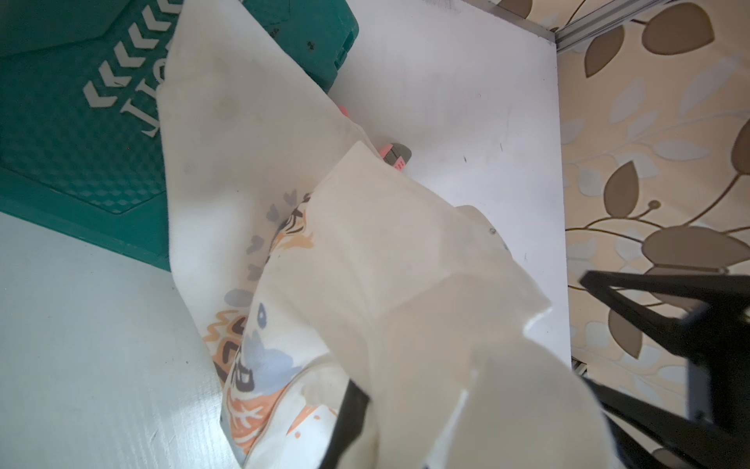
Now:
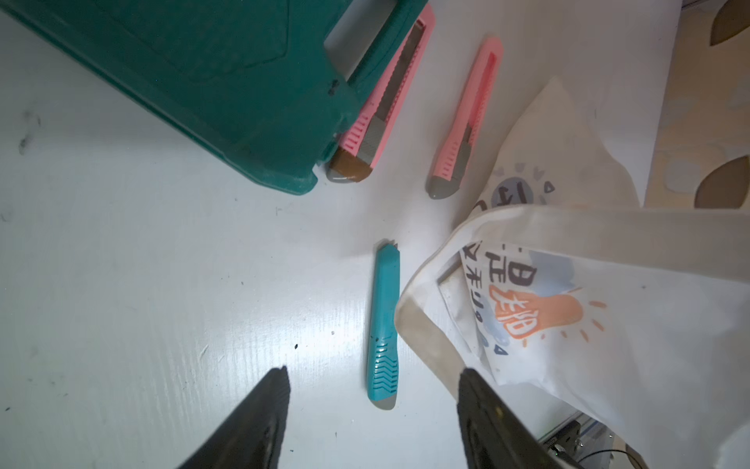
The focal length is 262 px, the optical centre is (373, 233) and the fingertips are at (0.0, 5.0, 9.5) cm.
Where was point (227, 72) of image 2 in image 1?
[135, 205]
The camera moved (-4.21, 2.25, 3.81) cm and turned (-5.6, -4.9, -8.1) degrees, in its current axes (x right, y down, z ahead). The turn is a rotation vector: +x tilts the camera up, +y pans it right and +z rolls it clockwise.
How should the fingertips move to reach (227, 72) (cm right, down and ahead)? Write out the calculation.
In image 1: (135, 205)
Lens distortion: small, but non-square pixels can throw off triangulation
Estimated depth ≈ 12.5 cm
Right of the camera ≈ -7.0 cm
Down from the camera ≈ -7.2 cm
Offset = (right, down, depth) - fingertips = (-7.0, -7.2, 12.5) - (0.0, 5.0, 9.5) = (-7.0, -12.2, 3.0) cm
Would closing now pinch that exact spot? no
